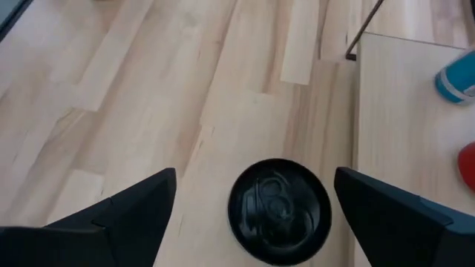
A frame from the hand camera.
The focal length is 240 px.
fingers to the blue can forward along the gripper's pointing direction	168mm
jaw alignment to the blue can	right: 229mm; up: 24mm
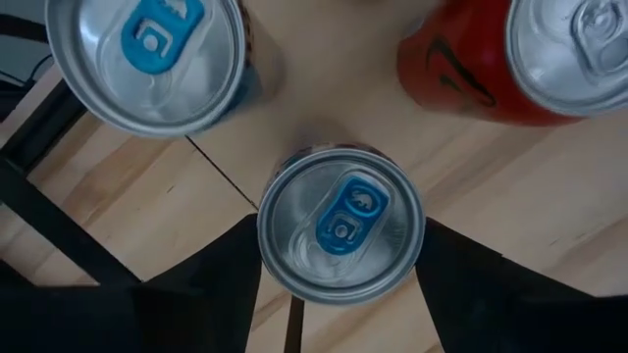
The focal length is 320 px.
fingers to the red can forward along the gripper's pointing direction	26mm
jaw alignment to the red can	right: 41mm; up: 56mm
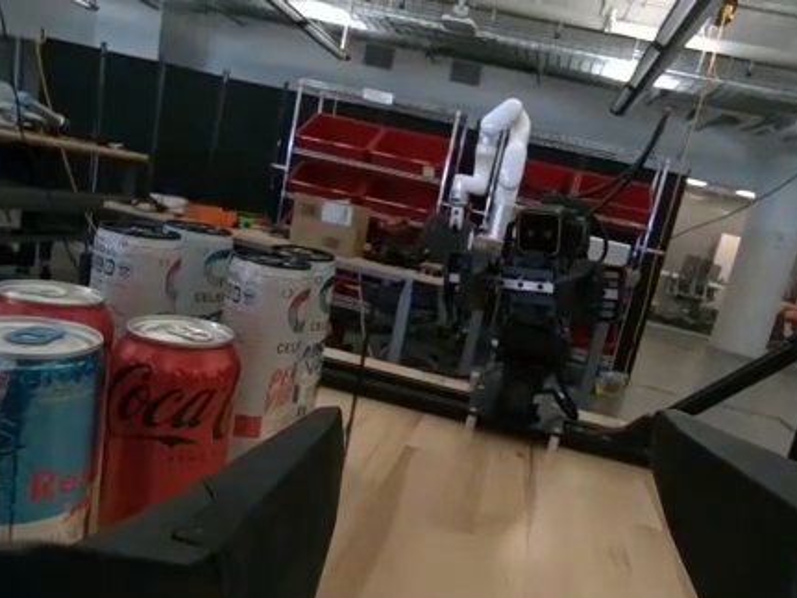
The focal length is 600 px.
fingers to the slim blue-tabbed can located at (21, 361) forward along the gripper's pointing direction	104mm
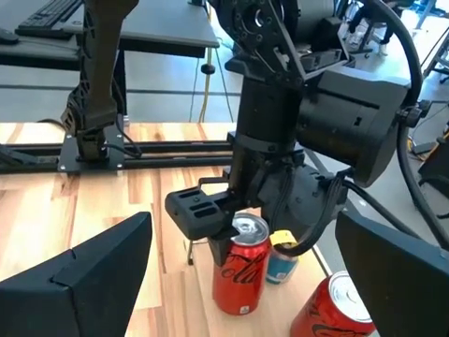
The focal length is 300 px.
fingers to the red can located at (238, 276) forward along the gripper's pointing direction	180mm
